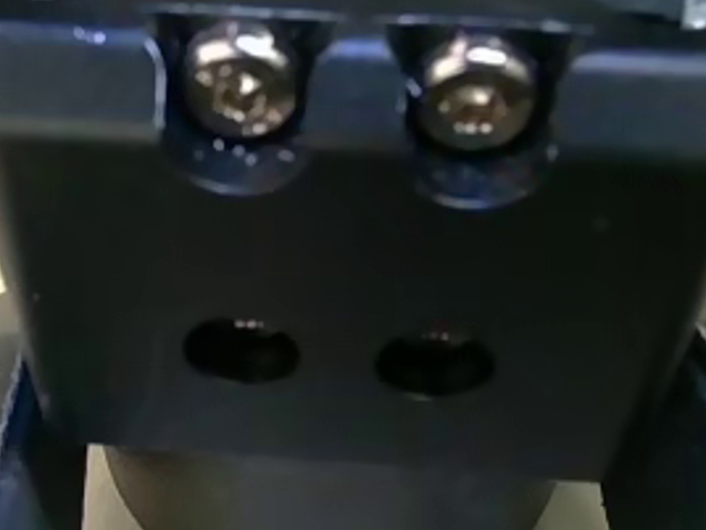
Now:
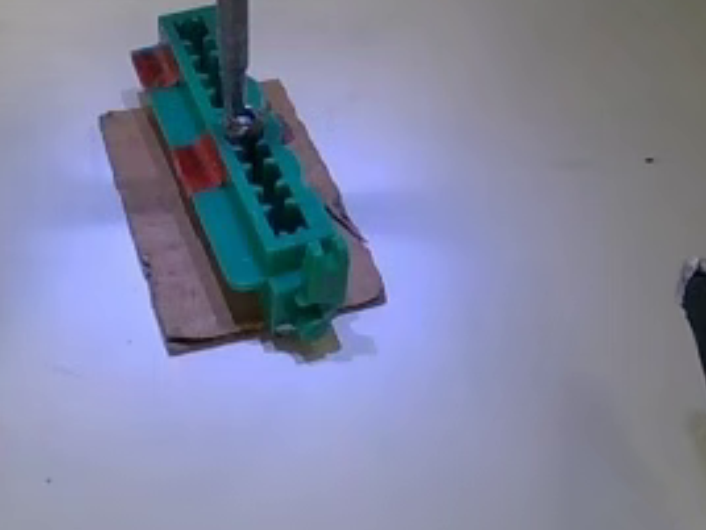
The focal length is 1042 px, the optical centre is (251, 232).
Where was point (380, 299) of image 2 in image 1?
out of view
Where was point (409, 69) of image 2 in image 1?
out of view
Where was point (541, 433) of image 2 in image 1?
out of view
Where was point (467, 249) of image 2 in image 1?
out of view
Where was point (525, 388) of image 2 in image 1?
out of view
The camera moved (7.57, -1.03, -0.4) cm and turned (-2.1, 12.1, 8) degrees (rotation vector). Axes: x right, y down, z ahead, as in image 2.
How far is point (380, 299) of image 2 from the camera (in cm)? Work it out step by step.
In image 1: out of view, so can't triangulate
Depth: about 11.8 cm
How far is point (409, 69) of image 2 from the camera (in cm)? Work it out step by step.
In image 1: out of view, so can't triangulate
Depth: about 14.4 cm
